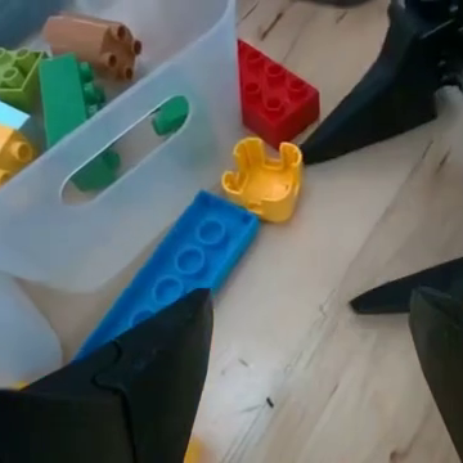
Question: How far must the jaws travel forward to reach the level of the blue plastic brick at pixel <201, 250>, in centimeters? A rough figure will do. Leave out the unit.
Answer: 7

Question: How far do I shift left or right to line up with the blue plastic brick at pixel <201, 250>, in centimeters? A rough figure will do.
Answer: 4 left

